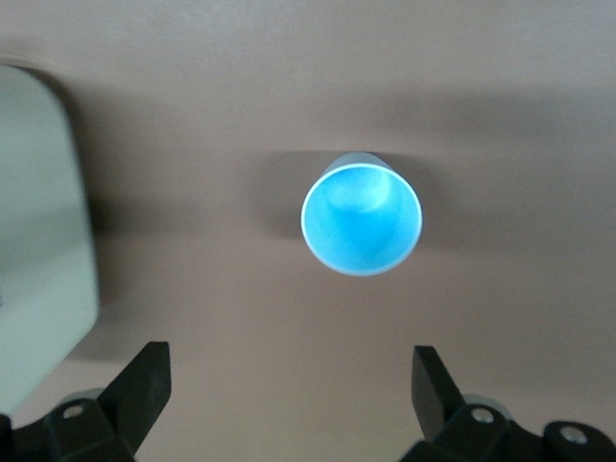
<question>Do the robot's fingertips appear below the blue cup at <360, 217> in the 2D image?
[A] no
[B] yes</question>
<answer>B</answer>
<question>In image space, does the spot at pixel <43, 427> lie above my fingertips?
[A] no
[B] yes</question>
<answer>A</answer>
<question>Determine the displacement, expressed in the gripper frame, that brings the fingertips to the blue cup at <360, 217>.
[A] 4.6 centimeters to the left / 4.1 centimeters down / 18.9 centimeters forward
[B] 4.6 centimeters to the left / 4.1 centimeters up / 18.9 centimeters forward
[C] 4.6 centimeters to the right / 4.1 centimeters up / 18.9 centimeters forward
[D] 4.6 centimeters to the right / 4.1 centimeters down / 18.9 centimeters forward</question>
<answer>C</answer>
